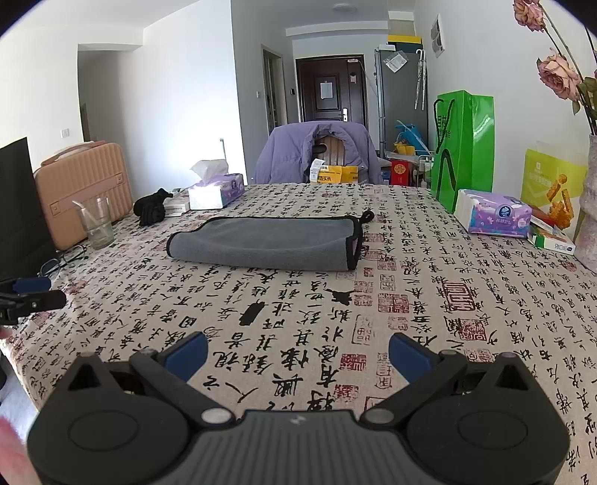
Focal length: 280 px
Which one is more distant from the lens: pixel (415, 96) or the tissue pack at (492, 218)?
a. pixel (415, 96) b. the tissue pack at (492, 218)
a
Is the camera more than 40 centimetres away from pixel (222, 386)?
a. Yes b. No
b
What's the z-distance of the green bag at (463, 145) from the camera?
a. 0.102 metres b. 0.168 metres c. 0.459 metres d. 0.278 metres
c
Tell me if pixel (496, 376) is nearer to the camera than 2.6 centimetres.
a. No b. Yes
a
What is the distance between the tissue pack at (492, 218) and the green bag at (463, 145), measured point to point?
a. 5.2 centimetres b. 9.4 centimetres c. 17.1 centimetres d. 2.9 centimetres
c
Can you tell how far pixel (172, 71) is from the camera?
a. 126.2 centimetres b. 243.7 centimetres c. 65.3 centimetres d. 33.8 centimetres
b
